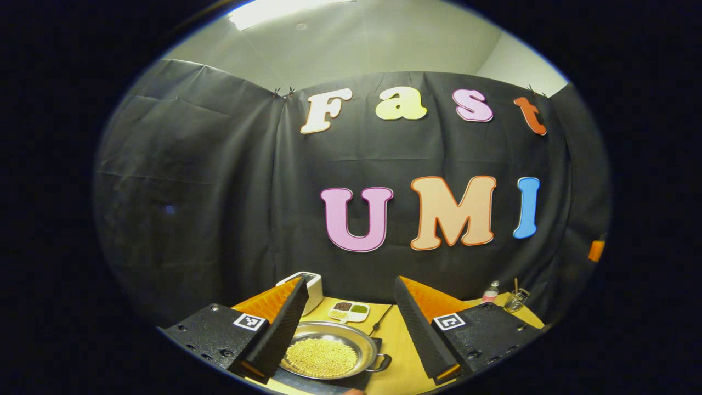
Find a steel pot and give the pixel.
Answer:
(323, 356)

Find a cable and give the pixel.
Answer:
[377,326]

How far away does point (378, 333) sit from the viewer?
443 millimetres

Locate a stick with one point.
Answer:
[516,286]

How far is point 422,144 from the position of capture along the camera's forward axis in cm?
58.9

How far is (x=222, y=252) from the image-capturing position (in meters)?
0.606

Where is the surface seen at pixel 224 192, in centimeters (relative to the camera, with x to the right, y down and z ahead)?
(-57.4, -5.0, 63.9)

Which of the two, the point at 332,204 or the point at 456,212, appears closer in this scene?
the point at 456,212

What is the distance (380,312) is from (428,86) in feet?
3.804

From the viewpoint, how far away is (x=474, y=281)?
49.9 cm

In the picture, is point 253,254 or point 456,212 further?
point 253,254

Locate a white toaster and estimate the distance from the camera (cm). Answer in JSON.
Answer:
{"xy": [313, 288], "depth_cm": 58.3}

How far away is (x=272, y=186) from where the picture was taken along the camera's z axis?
0.843 meters

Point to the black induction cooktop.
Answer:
(351,382)

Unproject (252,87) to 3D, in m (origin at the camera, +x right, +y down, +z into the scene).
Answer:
(-0.572, -0.751, 0.682)

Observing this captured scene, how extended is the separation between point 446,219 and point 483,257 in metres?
0.249

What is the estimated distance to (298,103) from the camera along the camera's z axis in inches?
33.83

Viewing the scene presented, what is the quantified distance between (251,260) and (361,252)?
547 millimetres

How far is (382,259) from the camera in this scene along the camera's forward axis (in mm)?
619

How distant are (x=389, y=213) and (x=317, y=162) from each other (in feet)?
1.307

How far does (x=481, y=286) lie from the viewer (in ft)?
1.581

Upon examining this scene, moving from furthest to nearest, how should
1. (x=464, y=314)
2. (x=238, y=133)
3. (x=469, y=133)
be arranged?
1. (x=238, y=133)
2. (x=469, y=133)
3. (x=464, y=314)
